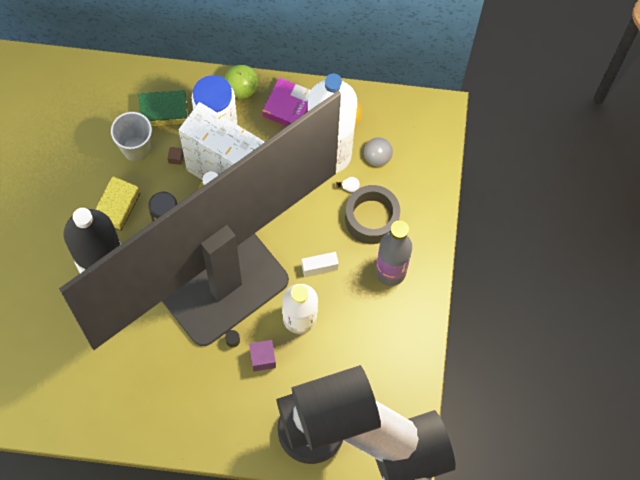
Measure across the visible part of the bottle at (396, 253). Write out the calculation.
Actual span ≈ 5.7 cm
Edge pixels: (379, 249), (410, 257)
Span in pixels = √((410 - 379)² + (257 - 249)²) = 32 px
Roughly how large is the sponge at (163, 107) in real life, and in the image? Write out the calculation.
Actual span ≈ 9.2 cm
Edge pixels: (139, 110), (186, 106)
Span in pixels = √((186 - 139)² + (110 - 106)²) = 47 px
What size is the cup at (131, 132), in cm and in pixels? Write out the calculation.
Actual span ≈ 9.3 cm
Edge pixels: (131, 112), (131, 160)
Span in pixels = 160 - 112 = 48 px
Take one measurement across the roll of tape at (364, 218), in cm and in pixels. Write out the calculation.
Actual span ≈ 11.1 cm
Edge pixels: (350, 233), (391, 192)
Span in pixels = √((391 - 350)² + (233 - 192)²) = 58 px
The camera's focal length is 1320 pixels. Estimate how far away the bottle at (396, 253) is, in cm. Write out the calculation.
Distance from the camera = focal length · actual span / span in pixels = 1320 · 5.7 / 32 = 235.1 cm
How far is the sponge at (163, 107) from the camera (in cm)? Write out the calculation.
Distance from the camera = focal length · actual span / span in pixels = 1320 · 9.2 / 47 = 258.4 cm
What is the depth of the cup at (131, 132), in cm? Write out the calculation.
Distance from the camera = focal length · actual span / span in pixels = 1320 · 9.3 / 48 = 255.8 cm
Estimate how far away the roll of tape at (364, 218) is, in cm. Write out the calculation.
Distance from the camera = focal length · actual span / span in pixels = 1320 · 11.1 / 58 = 252.6 cm
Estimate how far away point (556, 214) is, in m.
3.31
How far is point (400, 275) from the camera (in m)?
2.45
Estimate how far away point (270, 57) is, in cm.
299.3
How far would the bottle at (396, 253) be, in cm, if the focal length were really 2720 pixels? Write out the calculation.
Distance from the camera = focal length · actual span / span in pixels = 2720 · 5.7 / 32 = 484.5 cm
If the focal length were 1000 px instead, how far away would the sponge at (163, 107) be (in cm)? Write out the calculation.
Distance from the camera = focal length · actual span / span in pixels = 1000 · 9.2 / 47 = 195.7 cm
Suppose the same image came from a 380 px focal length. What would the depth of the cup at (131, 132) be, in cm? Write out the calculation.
Distance from the camera = focal length · actual span / span in pixels = 380 · 9.3 / 48 = 73.6 cm
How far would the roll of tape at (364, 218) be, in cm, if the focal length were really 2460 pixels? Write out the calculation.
Distance from the camera = focal length · actual span / span in pixels = 2460 · 11.1 / 58 = 470.8 cm
